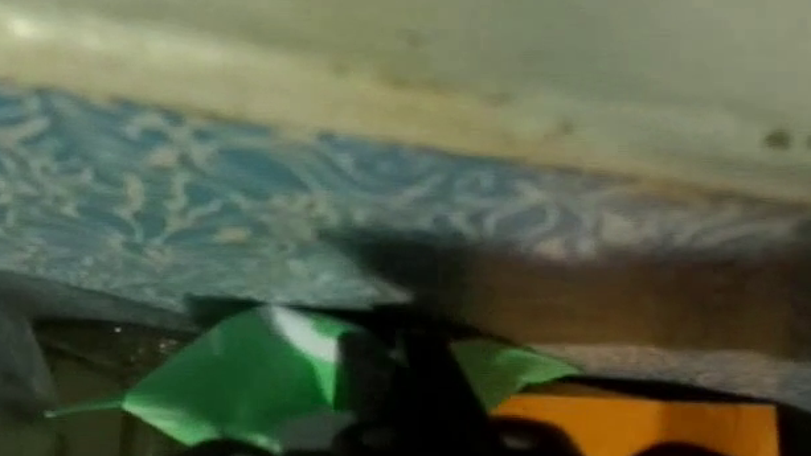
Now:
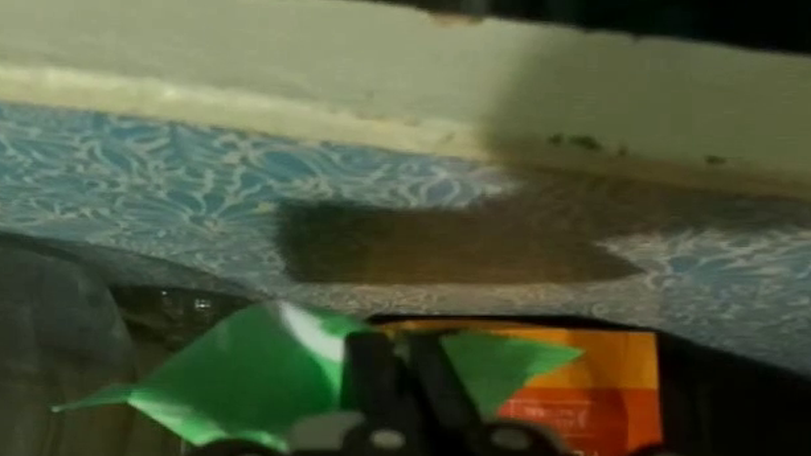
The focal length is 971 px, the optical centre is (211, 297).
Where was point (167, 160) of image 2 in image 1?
[58, 157]
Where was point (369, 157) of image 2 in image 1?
[406, 163]
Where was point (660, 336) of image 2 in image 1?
[782, 410]
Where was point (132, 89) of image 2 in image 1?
out of view
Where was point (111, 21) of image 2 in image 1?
out of view
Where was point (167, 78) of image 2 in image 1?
[19, 1]
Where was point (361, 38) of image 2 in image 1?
out of view
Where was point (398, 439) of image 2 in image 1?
on the gripper
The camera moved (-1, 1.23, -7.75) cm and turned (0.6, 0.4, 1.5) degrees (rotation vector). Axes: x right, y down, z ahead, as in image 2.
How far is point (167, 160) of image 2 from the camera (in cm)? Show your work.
Same point in image 1: (58, 157)
Lens distortion: small
Without the rotation = (58, 157) rotated by (-0.6, -0.4, -1.5) degrees = (48, 171)
Disparity in x = 48 - 167 = -119 px
Pixels from centre = 48 - 211 = -163 px
Depth = (focal length × move right - pixels from centre × move ahead) / disparity = (971 × (-1) - (-163) × (-7.75)) / (-119) = (-971 - 1263.25) / (-119) = -2234.25 / (-119) = 18.8 cm
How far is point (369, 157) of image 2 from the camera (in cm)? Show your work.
Same point in image 1: (406, 163)
Lens distortion: small
Without the rotation = (406, 163) rotated by (-0.6, -0.4, -1.5) degrees = (395, 169)
Disparity in x = 395 - 369 = 26 px
Pixels from centre = 395 - 211 = 184 px
Depth = (focal length × move right - pixels from centre × move ahead) / disparity = (971 × (-1) - 184 × (-7.75)) / 26 = (-971 - (-1426)) / 26 = 455 / 26 = 17.5 cm
